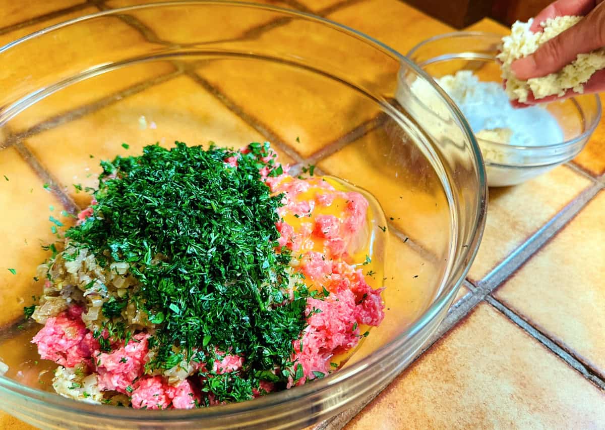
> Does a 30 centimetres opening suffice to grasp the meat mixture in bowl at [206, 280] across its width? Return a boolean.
true
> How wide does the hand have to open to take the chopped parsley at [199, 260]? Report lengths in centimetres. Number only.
11.0
